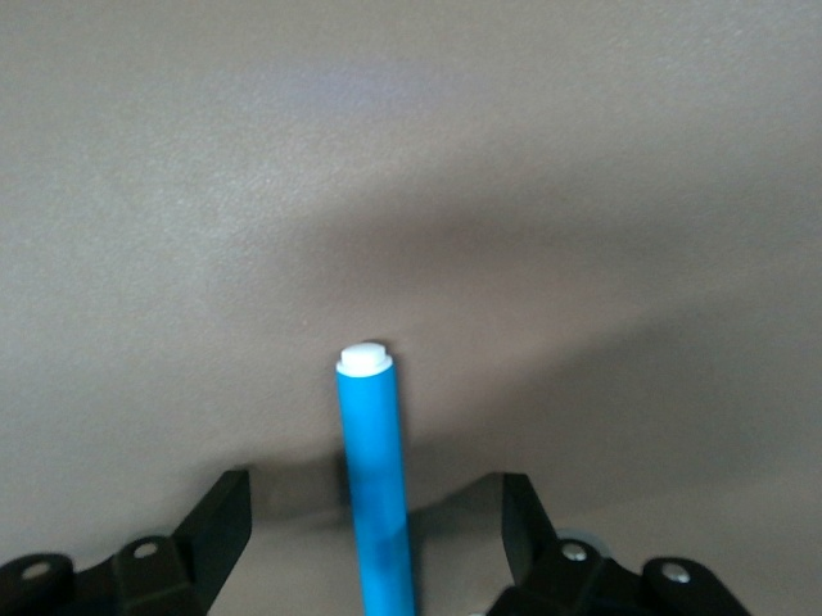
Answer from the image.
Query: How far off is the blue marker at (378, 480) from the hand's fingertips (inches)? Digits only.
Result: 1.0
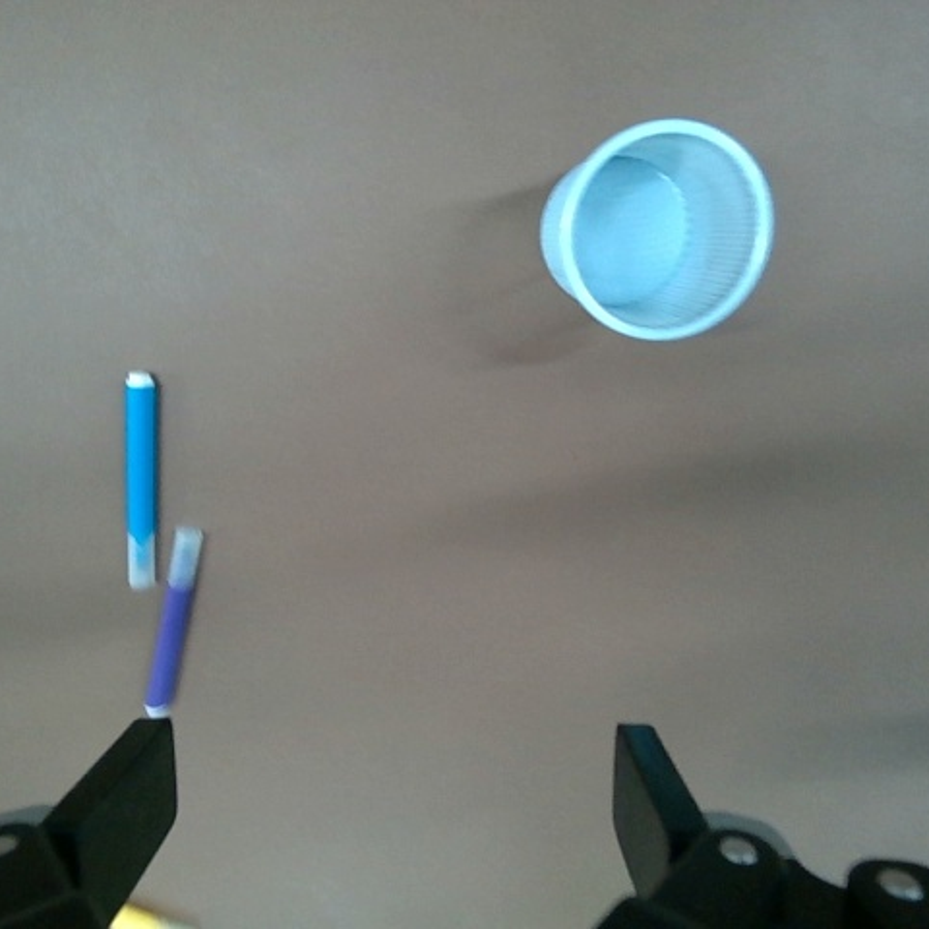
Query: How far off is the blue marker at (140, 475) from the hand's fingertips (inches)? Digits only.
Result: 13.2
